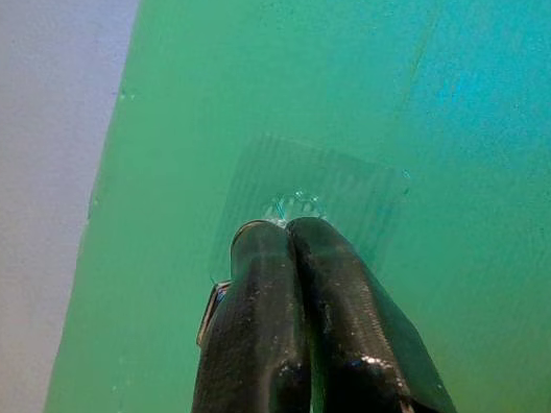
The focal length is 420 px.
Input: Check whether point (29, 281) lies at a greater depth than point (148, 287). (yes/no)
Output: yes
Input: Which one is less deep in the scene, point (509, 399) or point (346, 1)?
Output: point (509, 399)
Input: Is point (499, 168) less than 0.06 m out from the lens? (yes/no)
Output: no
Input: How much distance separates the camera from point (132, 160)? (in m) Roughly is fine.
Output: 0.18
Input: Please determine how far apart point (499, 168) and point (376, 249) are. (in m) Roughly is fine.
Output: 0.04
